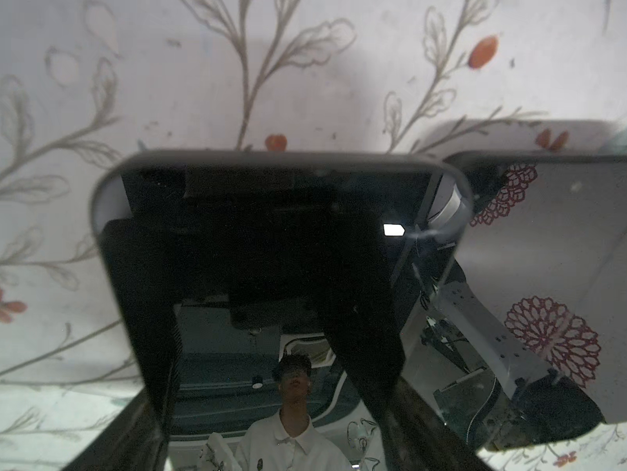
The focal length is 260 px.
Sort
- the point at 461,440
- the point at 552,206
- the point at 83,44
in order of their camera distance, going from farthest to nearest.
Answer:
the point at 552,206
the point at 461,440
the point at 83,44

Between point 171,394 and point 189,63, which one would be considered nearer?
point 189,63

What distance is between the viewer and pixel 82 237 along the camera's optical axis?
6.2 centimetres

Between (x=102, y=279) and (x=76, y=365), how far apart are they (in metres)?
0.034

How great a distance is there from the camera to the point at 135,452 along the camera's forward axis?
0.186 feet

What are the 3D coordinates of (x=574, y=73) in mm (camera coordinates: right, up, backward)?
(70, 41, -82)

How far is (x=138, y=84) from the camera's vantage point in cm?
5.2

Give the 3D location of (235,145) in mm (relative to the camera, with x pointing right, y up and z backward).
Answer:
(-20, 21, -63)

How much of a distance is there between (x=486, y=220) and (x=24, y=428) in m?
0.170

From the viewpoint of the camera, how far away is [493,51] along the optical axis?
7.3cm

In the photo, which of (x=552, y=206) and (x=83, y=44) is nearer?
(x=83, y=44)

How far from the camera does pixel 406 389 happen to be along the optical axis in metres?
0.087

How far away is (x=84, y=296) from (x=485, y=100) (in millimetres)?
124

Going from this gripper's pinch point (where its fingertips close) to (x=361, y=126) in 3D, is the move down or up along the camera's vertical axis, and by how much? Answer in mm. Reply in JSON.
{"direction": "up", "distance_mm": 77}

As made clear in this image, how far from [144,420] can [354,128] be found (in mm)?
87

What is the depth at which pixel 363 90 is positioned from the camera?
2.66 inches

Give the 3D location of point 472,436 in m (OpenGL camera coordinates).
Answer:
(0.075, -0.090, -0.139)

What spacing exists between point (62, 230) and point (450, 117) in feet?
0.350

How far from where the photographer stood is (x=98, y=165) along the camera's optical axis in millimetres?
56

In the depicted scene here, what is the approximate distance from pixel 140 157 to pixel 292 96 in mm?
39

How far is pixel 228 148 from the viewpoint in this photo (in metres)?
0.063

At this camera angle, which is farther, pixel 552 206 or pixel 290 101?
pixel 552 206

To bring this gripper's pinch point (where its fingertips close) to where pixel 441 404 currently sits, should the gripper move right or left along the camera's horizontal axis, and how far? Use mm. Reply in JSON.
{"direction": "right", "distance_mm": 68}

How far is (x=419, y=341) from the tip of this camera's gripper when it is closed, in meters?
0.054

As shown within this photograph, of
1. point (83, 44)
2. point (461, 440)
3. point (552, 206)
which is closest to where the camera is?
point (83, 44)

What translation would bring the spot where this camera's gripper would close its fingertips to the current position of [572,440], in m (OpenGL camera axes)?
(0.154, -0.055, -0.074)

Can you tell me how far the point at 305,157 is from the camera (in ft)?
0.227
